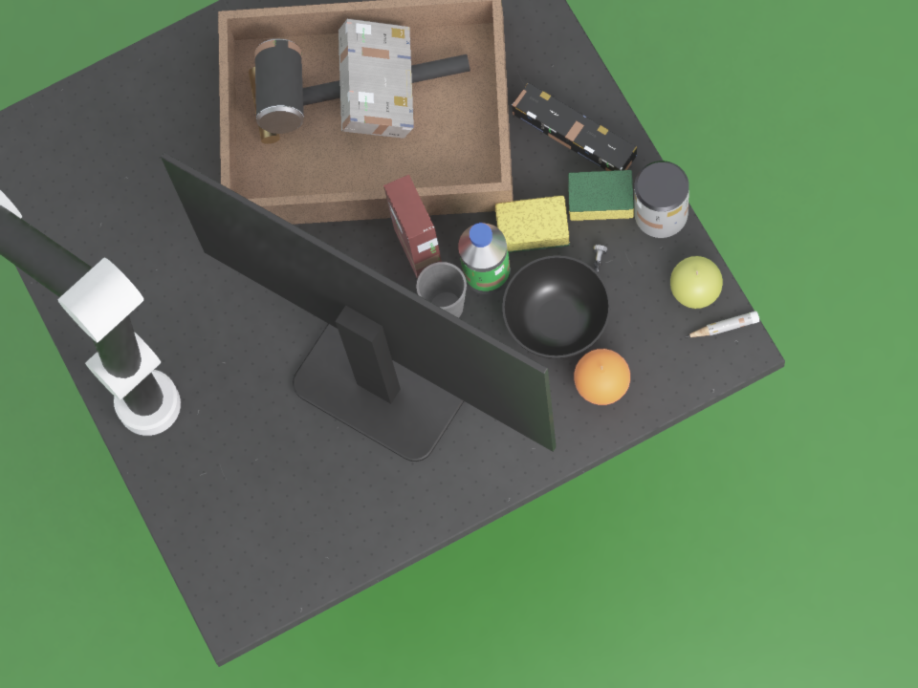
**Question:** nearer the camera? the cup @ <443, 287> or point <785, 657>
**Answer:** the cup @ <443, 287>

**Question:** Depth of the box @ <375, 78> from the viewer in feet?
**Answer:** ~12 ft

**Question:** Say the depth of point <218, 402>. Use feet.
**Answer:** ~12 ft

**Question:** Give the 3D distance separating the monitor @ <380, 328> and the cup @ <443, 287>. Use feet.
**Answer:** ~1 ft

**Question:** Give an estimate of the distance between point <785, 657> and point <338, 132>. Use feet.
**Answer:** ~4 ft

**Question:** How far does the monitor @ <380, 328> lie from the point of view of this shot in feet?
**Answer:** ~11 ft

